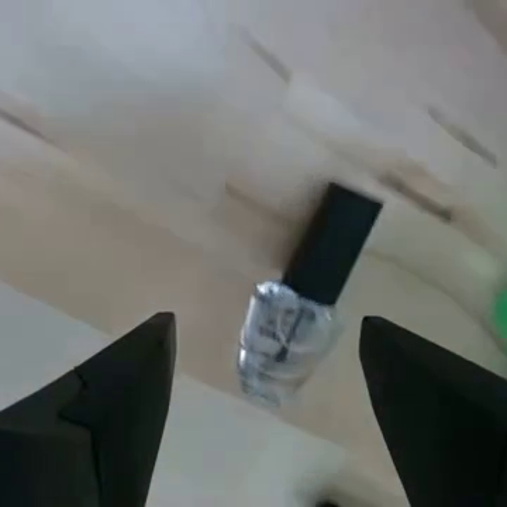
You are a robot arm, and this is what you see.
After a 36mm push forward along its pointing axis, is the end effector still shy of the black cap seen at (334,242)? Reply YES or NO.
NO
Is the gripper pointing at the black cap seen at (334,242) tightly enough, meaning within 10mm? Reply YES or NO.
NO
